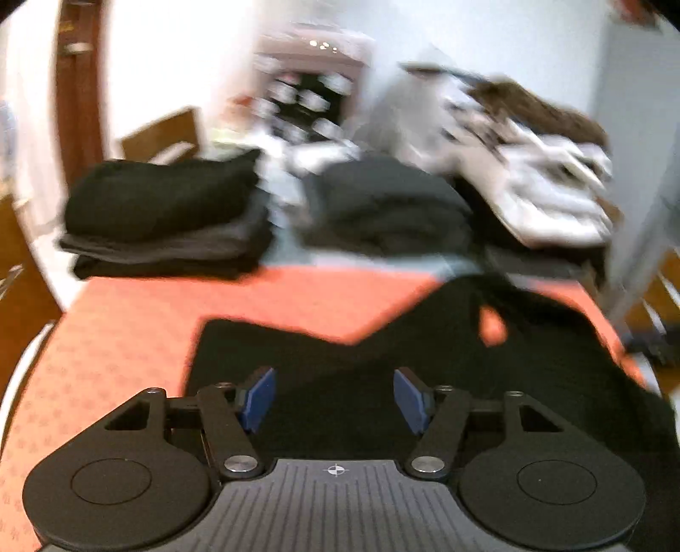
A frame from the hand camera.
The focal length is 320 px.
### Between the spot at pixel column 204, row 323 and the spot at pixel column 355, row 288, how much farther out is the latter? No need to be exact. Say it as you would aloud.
ten centimetres

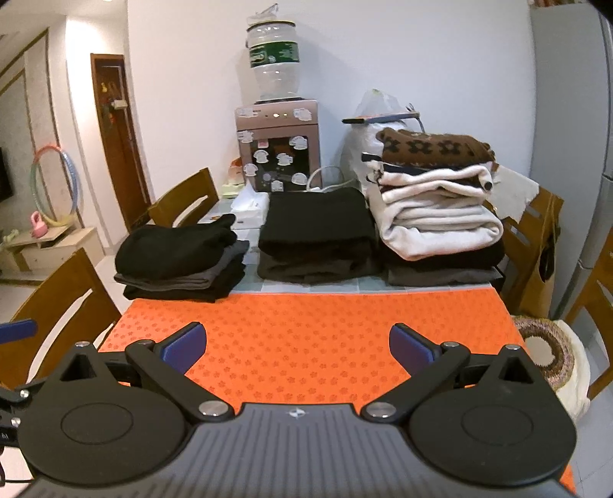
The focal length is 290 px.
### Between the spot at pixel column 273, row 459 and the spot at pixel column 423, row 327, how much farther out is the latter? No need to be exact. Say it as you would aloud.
forty-one centimetres

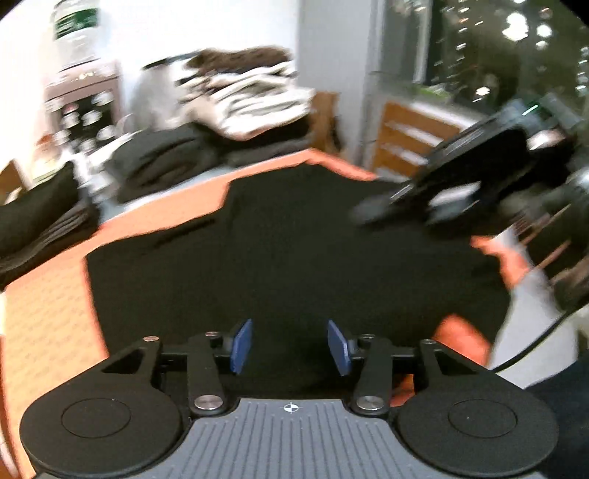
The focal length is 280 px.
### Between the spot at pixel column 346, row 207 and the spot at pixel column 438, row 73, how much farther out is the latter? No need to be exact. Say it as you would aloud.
eighty-five centimetres

